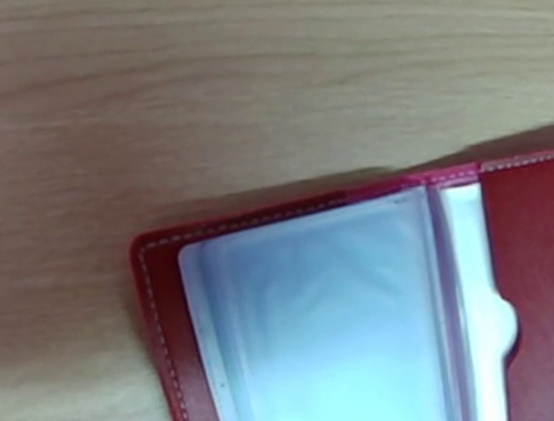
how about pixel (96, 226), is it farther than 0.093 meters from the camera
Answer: yes
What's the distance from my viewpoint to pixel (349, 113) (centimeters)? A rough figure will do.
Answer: 16 centimeters
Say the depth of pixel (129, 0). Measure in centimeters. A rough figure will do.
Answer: 14 centimeters
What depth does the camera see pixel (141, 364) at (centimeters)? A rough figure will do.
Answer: 14 centimeters
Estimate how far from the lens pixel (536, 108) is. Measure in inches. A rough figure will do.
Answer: 7 inches
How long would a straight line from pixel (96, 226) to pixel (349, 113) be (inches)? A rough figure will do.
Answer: 3 inches
